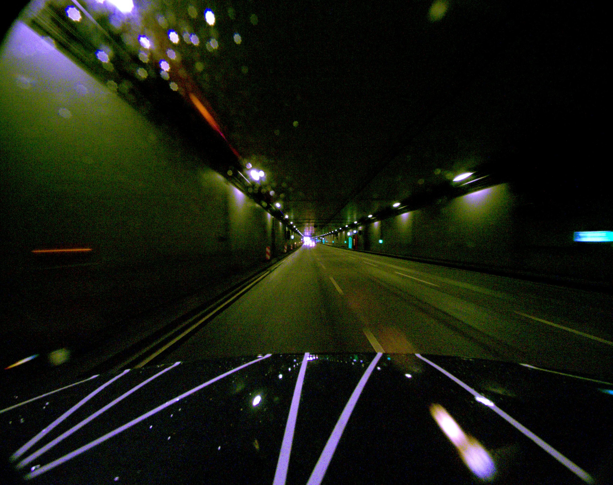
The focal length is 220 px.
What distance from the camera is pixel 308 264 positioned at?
56.3ft

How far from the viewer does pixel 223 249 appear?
898 cm

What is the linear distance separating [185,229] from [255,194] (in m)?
7.72

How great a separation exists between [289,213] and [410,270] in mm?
16339

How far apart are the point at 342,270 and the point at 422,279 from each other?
459 centimetres

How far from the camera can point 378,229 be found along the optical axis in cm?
2772

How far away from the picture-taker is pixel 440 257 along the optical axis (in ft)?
47.7

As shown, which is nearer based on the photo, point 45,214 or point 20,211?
point 20,211

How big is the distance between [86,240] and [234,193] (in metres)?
7.15

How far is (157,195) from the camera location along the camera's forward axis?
16.6 feet

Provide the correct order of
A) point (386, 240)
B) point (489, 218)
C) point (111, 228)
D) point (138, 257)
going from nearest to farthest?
point (111, 228) → point (138, 257) → point (489, 218) → point (386, 240)

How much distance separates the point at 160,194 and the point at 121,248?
1.69 meters

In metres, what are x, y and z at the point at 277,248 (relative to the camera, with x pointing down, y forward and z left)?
(0.42, 24.54, 3.40)

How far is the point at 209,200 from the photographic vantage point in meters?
7.67

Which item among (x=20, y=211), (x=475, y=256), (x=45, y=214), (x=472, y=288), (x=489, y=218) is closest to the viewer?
(x=20, y=211)

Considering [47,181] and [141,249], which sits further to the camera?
[141,249]

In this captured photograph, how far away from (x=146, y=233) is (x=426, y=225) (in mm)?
17266

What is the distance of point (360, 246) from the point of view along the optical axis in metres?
37.6

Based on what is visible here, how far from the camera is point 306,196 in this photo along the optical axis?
52.5ft

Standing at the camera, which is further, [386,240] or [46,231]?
[386,240]

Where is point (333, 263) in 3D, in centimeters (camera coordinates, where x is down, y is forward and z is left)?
(157, 1805, -212)

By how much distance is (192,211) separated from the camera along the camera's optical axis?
6.48m

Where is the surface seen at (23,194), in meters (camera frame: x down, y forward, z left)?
(-0.62, 2.67, 3.52)
